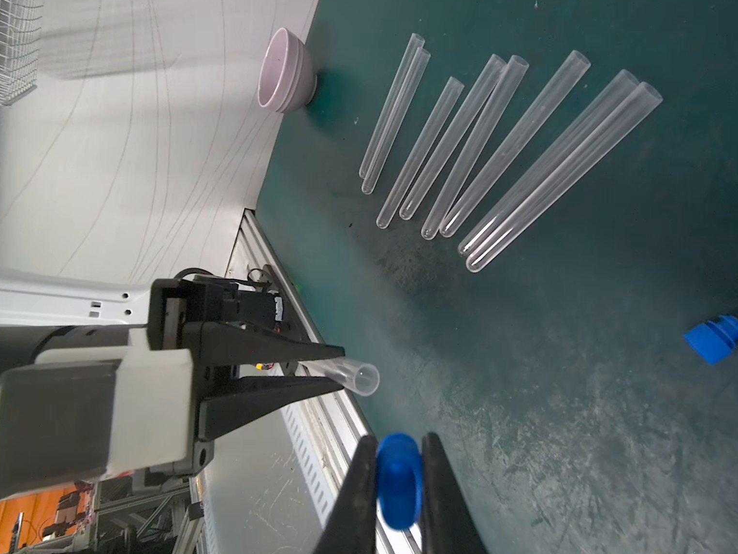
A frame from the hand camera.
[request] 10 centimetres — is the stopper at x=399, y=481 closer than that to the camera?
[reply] Yes.
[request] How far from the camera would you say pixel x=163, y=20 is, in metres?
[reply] Around 0.542 metres.
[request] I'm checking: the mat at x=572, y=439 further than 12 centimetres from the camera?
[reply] Yes.
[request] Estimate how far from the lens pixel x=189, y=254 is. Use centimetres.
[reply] Somewhere near 73.5 centimetres.
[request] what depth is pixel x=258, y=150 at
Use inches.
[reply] The camera is 26.8 inches from pixel x=258, y=150.
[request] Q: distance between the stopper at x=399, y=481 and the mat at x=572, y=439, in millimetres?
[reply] I'd say 169 millimetres.
